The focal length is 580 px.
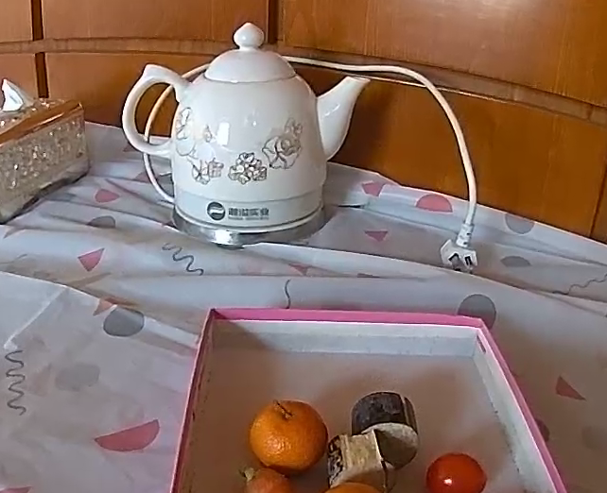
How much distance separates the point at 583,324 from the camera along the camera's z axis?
426 millimetres

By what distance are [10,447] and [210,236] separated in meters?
0.295

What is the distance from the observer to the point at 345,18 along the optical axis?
0.589m

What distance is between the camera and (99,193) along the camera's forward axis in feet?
2.079

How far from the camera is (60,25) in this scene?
73.8 centimetres

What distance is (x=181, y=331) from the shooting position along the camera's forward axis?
0.399 m

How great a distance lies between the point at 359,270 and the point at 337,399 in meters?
0.151

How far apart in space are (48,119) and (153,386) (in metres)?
0.408

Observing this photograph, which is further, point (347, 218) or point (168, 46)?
point (168, 46)

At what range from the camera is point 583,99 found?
51.9cm

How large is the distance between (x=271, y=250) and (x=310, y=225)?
2.67 inches

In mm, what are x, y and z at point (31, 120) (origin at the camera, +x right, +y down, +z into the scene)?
(-301, -152, 598)

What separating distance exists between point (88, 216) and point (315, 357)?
32.3cm

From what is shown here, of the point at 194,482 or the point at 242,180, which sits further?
the point at 242,180

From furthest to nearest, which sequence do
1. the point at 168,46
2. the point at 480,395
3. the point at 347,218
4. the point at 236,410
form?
the point at 168,46 → the point at 347,218 → the point at 480,395 → the point at 236,410

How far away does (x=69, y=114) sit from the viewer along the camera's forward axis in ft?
2.098

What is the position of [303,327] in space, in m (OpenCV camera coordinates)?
(0.000, 0.054, 0.383)

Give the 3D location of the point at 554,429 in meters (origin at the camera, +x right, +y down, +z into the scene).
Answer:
(0.164, 0.111, 0.335)

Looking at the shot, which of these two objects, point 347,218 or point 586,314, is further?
point 347,218

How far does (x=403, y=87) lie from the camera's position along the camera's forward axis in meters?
0.592

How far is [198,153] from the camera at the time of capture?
51.3 cm

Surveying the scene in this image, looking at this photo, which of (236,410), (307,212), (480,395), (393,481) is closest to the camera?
(393,481)

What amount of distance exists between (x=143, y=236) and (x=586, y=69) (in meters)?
0.462
